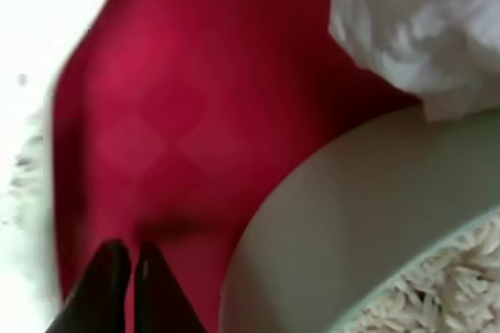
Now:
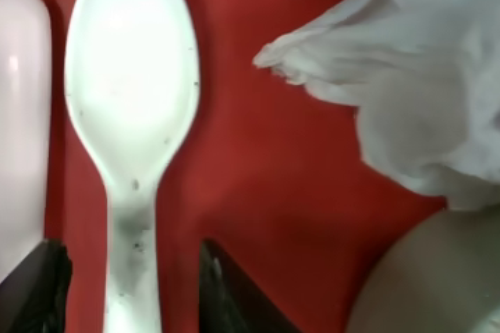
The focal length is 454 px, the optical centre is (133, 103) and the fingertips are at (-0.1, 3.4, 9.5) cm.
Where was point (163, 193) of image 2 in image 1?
[63, 96]
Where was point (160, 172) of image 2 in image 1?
[60, 64]
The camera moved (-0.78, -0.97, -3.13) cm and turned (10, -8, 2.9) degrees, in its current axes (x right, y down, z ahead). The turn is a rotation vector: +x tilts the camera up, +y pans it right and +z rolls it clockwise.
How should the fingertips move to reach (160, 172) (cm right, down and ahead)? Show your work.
Match in image 1: (60, 64)
Lens distortion: small
With the camera's turn undone = (60, 64) rotated by (-10, 8, -2.9) degrees = (124, 146)
Disparity in x = 124 - 160 = -36 px
Pixels from centre = 124 - 133 = -9 px
Depth = (focal length * move right - pixels from centre * move ahead) / disparity = (454 * (-0.78) - (-9) * (-3.13)) / (-36) = (-354.12 - 28.17) / (-36) = -382.29 / (-36) = 10.6 cm
Right of the camera = (x - centre x) * depth / focal length = (160 - 133) * 10.6 / 454 = 0.6 cm
Down from the camera = (y - centre y) * depth / focal length = (172 - 103) * 10.6 / 454 = 1.6 cm
Offset = (right, down, depth) - fingertips = (0.6, 1.6, 10.6) - (-0.1, 3.4, 9.5) = (0.7, -1.8, 1.1) cm
Between the fingers? no
